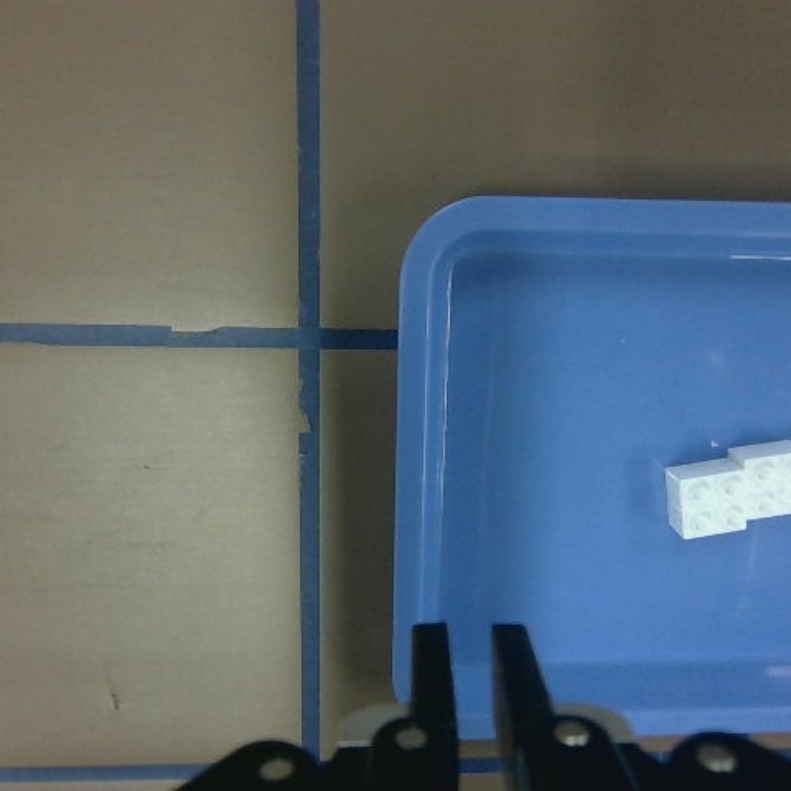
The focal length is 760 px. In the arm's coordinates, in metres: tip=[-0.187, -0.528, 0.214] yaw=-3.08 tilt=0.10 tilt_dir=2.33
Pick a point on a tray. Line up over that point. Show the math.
Tray: pixel (594, 345)
Where the gripper would land: (412, 445)
Error right in the image: about 0.091 m
Error up in the image: about 0.039 m
Image right, in the arm's axes = (cos(yaw), sin(yaw)) = (cos(-3.08), sin(-3.08)) = (-0.998, -0.062)
Image up, in the arm's axes = (-sin(yaw), cos(yaw)) = (0.062, -0.998)
Move = error right * image right + error up * image up = 0.091 * (-0.998, -0.062) + 0.039 * (0.062, -0.998) = (-0.088, -0.045) m
Goal = tip + move = (-0.187, -0.528) + (-0.088, -0.045) = (-0.275, -0.573) m
Length of the move = sqrt((-0.088)^2 + (-0.045)^2) = 0.099 m
Lined up already (within 0.02 m)? 0.099 >= 0.02, so no
